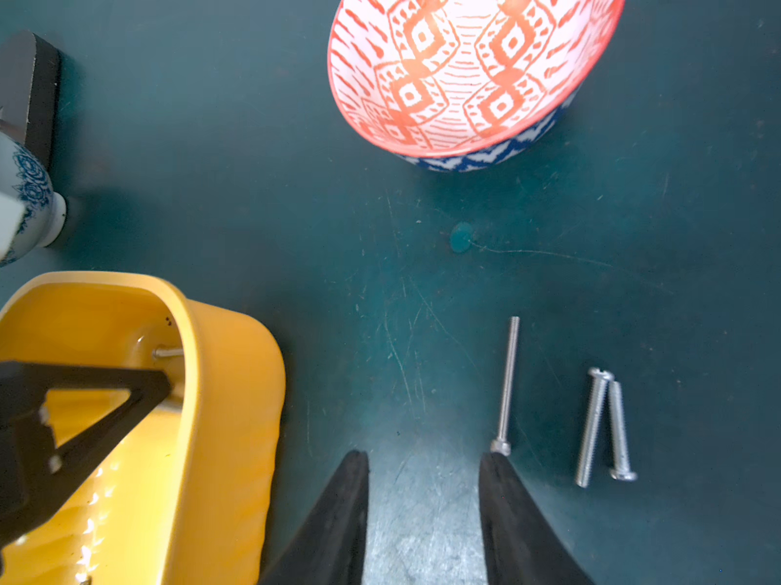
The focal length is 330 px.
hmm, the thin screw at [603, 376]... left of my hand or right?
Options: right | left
right

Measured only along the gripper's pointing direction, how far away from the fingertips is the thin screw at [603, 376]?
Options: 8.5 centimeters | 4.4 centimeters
4.4 centimeters

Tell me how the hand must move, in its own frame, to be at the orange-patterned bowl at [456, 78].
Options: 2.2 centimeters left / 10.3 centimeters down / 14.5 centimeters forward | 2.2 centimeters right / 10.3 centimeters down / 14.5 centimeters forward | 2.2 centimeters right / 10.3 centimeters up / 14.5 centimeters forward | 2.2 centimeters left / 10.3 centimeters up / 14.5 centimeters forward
2.2 centimeters right / 10.3 centimeters up / 14.5 centimeters forward

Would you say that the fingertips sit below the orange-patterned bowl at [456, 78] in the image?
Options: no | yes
yes

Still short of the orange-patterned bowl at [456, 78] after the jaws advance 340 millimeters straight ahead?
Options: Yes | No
No

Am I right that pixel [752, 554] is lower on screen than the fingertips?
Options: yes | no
yes

